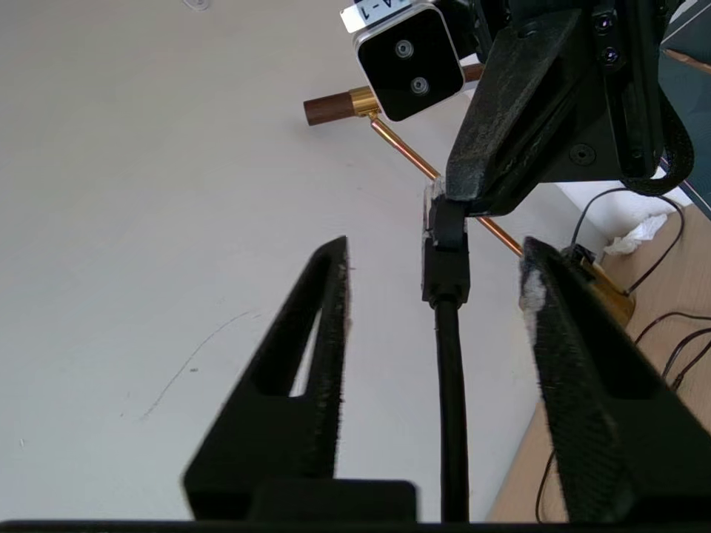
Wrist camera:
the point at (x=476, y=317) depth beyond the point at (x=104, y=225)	12 cm
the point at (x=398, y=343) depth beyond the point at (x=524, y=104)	47 cm
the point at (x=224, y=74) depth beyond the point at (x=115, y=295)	16 cm
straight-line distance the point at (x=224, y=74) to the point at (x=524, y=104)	63 cm
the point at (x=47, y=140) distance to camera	55 cm
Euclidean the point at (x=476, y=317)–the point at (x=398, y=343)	13 cm
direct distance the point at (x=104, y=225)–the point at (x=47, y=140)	12 cm
